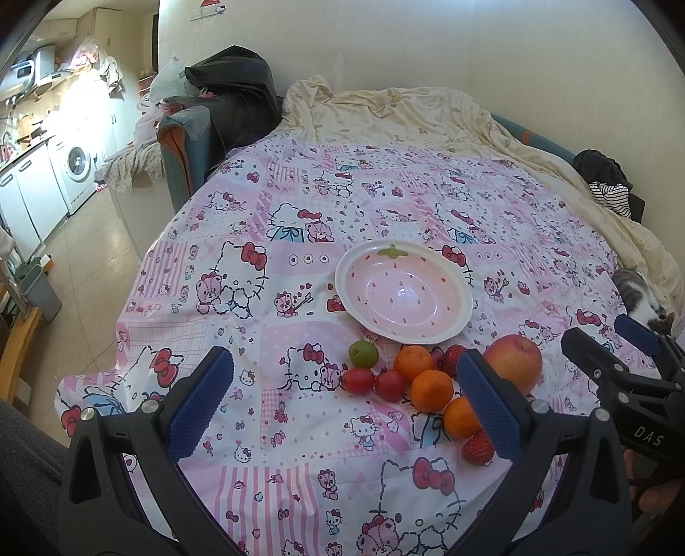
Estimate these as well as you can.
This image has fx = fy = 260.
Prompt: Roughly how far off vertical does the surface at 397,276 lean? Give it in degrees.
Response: Around 88 degrees.

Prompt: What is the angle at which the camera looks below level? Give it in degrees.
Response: Around 45 degrees.

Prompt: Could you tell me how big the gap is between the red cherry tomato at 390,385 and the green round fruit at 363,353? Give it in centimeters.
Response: Around 1.6 cm.

